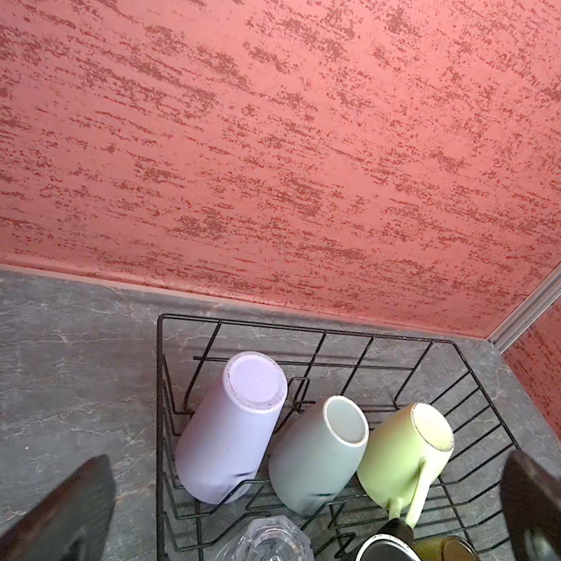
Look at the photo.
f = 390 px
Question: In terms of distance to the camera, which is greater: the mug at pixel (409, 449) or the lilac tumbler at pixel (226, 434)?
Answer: The mug.

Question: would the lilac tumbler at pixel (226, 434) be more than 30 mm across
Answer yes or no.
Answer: Yes.

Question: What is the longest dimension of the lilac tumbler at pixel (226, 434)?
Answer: About 14.2 cm.

